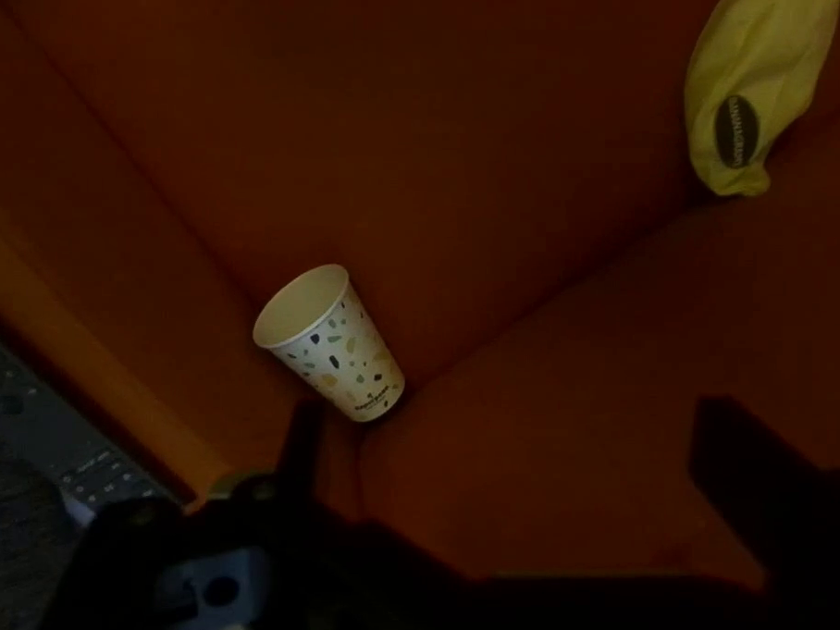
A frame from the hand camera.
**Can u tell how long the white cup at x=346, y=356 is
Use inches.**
Around 5.1 inches long.

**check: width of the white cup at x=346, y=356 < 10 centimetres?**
yes

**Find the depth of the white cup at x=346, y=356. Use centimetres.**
Looks like 51.5 centimetres.

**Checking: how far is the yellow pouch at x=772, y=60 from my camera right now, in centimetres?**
The camera is 47.7 centimetres from the yellow pouch at x=772, y=60.

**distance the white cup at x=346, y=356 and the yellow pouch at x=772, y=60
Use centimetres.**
36.9 centimetres or so.

